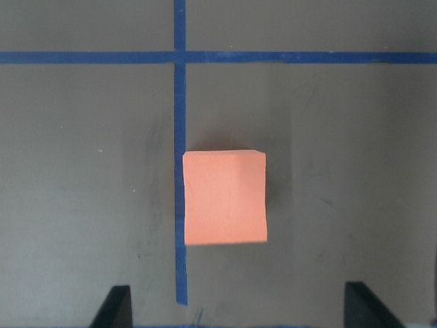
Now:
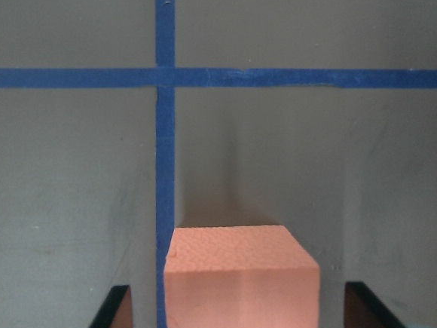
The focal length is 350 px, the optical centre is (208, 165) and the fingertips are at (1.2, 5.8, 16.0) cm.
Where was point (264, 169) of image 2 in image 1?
[241, 114]
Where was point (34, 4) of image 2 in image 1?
[99, 11]
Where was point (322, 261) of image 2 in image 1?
[278, 173]
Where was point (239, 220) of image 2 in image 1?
[227, 146]
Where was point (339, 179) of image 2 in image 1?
[287, 121]
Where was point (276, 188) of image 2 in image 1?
[249, 126]
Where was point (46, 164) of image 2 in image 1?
[106, 111]
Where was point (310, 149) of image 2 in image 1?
[269, 102]
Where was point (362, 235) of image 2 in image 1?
[303, 157]
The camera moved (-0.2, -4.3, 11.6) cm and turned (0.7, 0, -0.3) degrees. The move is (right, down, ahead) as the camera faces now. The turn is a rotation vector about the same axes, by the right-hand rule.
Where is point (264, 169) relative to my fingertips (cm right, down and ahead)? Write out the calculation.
Same point in image 1: (241, 114)
Lens distortion: small
With the camera's turn undone = (241, 114) rotated by (-0.7, 0, 0.3) degrees = (241, 119)
Shift in y = 119 − 169 = -50 px
Pixels from centre = 119 − 165 = -46 px
Depth = (focal length × move down − pixels from centre × move ahead) ÷ shift = (350 × (-4.3) − (-46) × 11.6) ÷ (-50) = (-1505 − (-533.6)) ÷ (-50) = -971.4 ÷ (-50) = 19.4 cm
Right of the camera = (x − centre x) × depth ÷ focal length = (264 − 208) × 19.4 ÷ 350 = 3.1 cm
Down from the camera = (y − centre y) × depth ÷ focal length = (169 − 165) × 19.4 ÷ 350 = 0.2 cm
From the fingertips = (right, down, depth) − fingertips = (3.1, 0.2, 19.4) − (1.2, 5.8, 16.0) = (1.9, -5.6, 3.4) cm
Between the fingers? no
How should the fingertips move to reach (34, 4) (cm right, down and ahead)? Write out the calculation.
Same point in image 1: (99, 11)
Lens distortion: small
With the camera's turn undone = (99, 11) rotated by (-0.7, 0, 0.3) degrees = (100, 16)
Shift in x = 100 − 34 = 66 px
Pixels from centre = 100 − 208 = -108 px
Depth = (focal length × move right − pixels from centre × move ahead) ÷ shift = (350 × (-0.2) − (-108) × 11.6) ÷ 66 = (-70 − (-1252.8)) ÷ 66 = 1182.8 ÷ 66 = 17.9 cm
Right of the camera = (x − centre x) × depth ÷ focal length = (34 − 208) × 17.9 ÷ 350 = -8.9 cm
Down from the camera = (y − centre y) × depth ÷ focal length = (4 − 165) × 17.9 ÷ 350 = -8.2 cm
From the fingertips = (right, down, depth) − fingertips = (-8.9, -8.2, 17.9) − (1.2, 5.8, 16.0) = (-10.1, -14.0, 1.9) cm
Between the fingers? no
